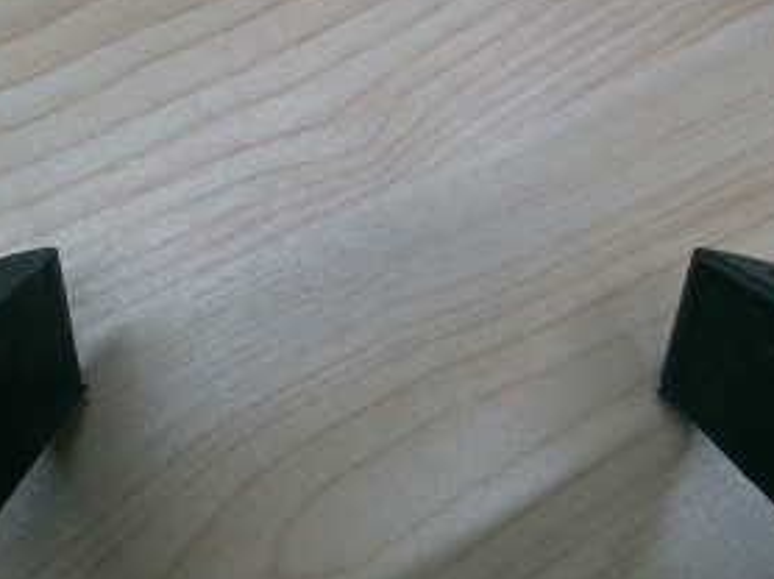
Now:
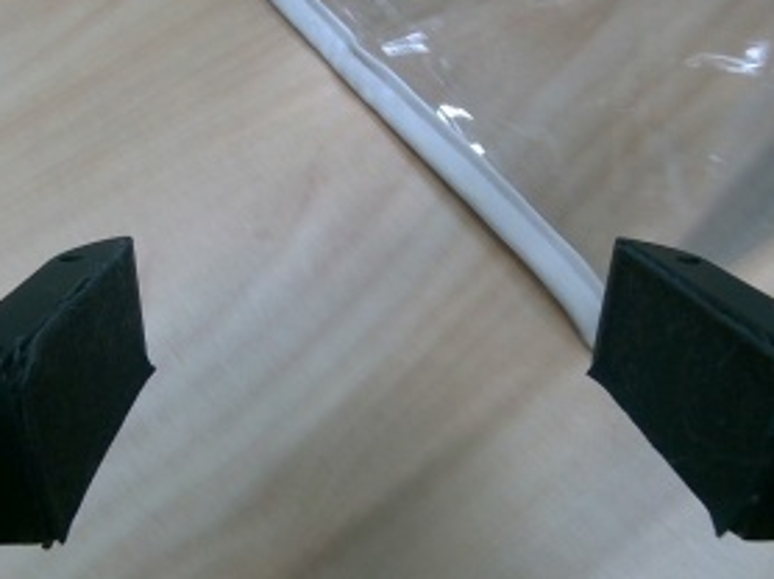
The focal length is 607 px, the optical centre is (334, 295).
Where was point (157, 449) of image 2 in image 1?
[207, 55]
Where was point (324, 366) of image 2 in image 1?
[401, 6]
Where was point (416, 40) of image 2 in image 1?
out of view
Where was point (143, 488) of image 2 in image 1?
[187, 88]
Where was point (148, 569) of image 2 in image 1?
[184, 162]
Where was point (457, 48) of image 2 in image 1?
out of view
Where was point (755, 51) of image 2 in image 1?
out of view
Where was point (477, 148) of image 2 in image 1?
out of view
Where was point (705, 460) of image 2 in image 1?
on the gripper
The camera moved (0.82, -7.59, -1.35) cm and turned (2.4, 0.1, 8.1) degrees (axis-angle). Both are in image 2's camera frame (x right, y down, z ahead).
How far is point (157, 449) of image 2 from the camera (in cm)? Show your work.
In image 1: (207, 55)
Lens distortion: small
Corrected for the turn = (207, 55) rotated by (-2.4, -0.1, -8.1) degrees = (177, 104)
Disparity in y = 104 - 449 = -345 px
Pixels from centre = 104 - 295 = -191 px
Depth = (focal length * move down - pixels from centre * move ahead) / disparity = (607 * (-7.59) - (-191) * (-1.35)) / (-345) = (-4607.13 - 257.85) / (-345) = -4864.98 / (-345) = 14.1 cm
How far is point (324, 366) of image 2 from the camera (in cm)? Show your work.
In image 1: (401, 6)
Lens distortion: small
Corrected for the turn = (401, 6) rotated by (-2.4, -0.1, -8.1) degrees = (360, 30)
Disparity in y = 30 - 366 = -336 px
Pixels from centre = 30 - 295 = -265 px
Depth = (focal length * move down - pixels from centre * move ahead) / disparity = (607 * (-7.59) - (-265) * (-1.35)) / (-336) = (-4607.13 - 357.75) / (-336) = -4964.88 / (-336) = 14.8 cm
